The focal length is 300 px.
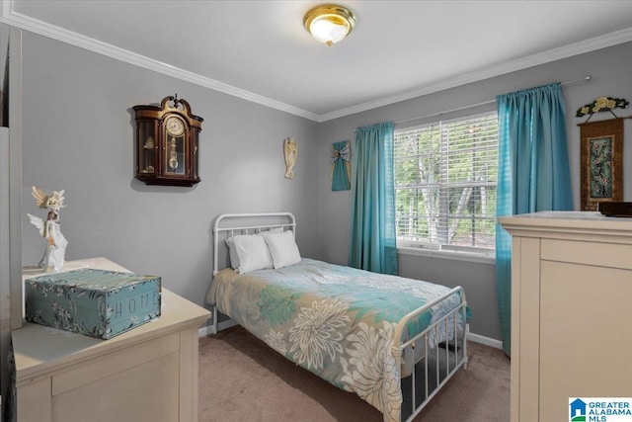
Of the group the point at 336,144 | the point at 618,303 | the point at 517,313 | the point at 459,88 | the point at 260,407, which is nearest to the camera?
the point at 618,303

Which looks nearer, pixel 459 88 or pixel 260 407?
pixel 260 407

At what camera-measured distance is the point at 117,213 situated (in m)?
2.50

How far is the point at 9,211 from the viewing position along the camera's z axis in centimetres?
88

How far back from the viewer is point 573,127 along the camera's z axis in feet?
7.95

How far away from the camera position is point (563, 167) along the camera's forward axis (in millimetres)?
2420

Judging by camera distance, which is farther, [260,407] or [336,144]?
[336,144]

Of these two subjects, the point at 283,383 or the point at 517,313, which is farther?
the point at 283,383

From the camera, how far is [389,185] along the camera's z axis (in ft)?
11.6

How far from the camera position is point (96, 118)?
2391 millimetres

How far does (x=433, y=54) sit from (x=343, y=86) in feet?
3.21

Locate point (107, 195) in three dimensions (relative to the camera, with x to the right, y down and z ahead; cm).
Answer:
(-170, -13, 245)

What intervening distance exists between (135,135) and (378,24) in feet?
7.09

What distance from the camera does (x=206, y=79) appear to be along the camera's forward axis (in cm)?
302

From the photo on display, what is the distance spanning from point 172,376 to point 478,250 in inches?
113

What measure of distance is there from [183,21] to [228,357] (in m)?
2.67

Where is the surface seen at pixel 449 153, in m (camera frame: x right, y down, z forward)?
(1.40, -0.60, 3.14)

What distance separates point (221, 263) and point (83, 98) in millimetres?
1857

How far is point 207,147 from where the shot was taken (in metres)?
3.08

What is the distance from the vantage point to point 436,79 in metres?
3.02

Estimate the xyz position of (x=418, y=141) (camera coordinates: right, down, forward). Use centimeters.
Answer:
(115, -78, 339)

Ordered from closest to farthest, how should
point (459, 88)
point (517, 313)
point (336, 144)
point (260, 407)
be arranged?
point (517, 313) < point (260, 407) < point (459, 88) < point (336, 144)

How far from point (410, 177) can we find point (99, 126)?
3.02 metres
